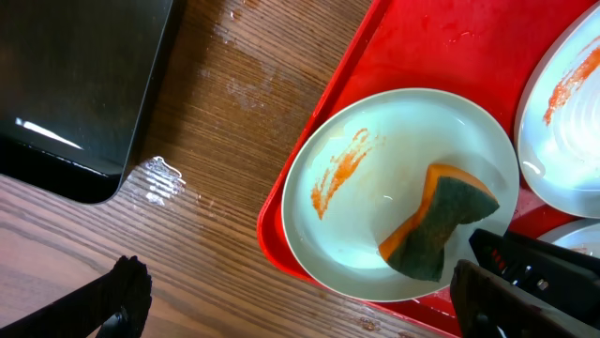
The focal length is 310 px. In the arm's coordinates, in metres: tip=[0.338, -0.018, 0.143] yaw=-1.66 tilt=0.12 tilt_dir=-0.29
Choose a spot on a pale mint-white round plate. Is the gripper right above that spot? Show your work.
Pale mint-white round plate: pixel (411, 128)
Where the gripper would land: (295, 154)
Offset right in the image ≈ 0.089 m
Offset up in the image ≈ 0.017 m
Image right, in the arm's axes = (cos(yaw), sin(yaw)) = (cos(-1.66), sin(-1.66)) = (-0.089, -0.996)
Image up, in the arm's axes = (-sin(yaw), cos(yaw)) = (0.996, -0.089)
Move = offset right * image right + offset up * image up = 0.089 * (-0.089, -0.996) + 0.017 * (0.996, -0.089) = (0.009, -0.090) m
New position = tip + move = (0.338, -0.018) + (0.009, -0.090) = (0.347, -0.108) m
Distance to move = sqrt(0.009^2 + (-0.090)^2) = 0.090 m
Lined up (within 0.02 m)? 0.090 >= 0.02, so no
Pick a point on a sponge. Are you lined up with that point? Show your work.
Sponge: pixel (459, 202)
Where the gripper would land: (295, 154)
Offset right in the image ≈ 0.119 m
Offset up in the image ≈ -0.031 m
Image right, in the arm's axes = (cos(yaw), sin(yaw)) = (cos(-1.66), sin(-1.66)) = (-0.089, -0.996)
Image up, in the arm's axes = (-sin(yaw), cos(yaw)) = (0.996, -0.089)
Move = offset right * image right + offset up * image up = 0.119 * (-0.089, -0.996) + (-0.031) * (0.996, -0.089) = (-0.041, -0.116) m
New position = tip + move = (0.338, -0.018) + (-0.041, -0.116) = (0.297, -0.134) m
Distance to move = sqrt((-0.041)^2 + (-0.116)^2) = 0.123 m
Lined up (within 0.02 m)? 0.123 >= 0.02, so no
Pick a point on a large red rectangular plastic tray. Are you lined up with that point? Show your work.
Large red rectangular plastic tray: pixel (463, 47)
Where the gripper would land: (295, 154)
Offset right in the image ≈ 0.120 m
Offset up in the image ≈ 0.075 m
Image right, in the arm's axes = (cos(yaw), sin(yaw)) = (cos(-1.66), sin(-1.66)) = (-0.089, -0.996)
Image up, in the arm's axes = (-sin(yaw), cos(yaw)) = (0.996, -0.089)
Move = offset right * image right + offset up * image up = 0.120 * (-0.089, -0.996) + 0.075 * (0.996, -0.089) = (0.064, -0.126) m
New position = tip + move = (0.338, -0.018) + (0.064, -0.126) = (0.402, -0.144) m
Distance to move = sqrt(0.064^2 + (-0.126)^2) = 0.141 m
Lined up (within 0.02 m)? 0.141 >= 0.02, so no
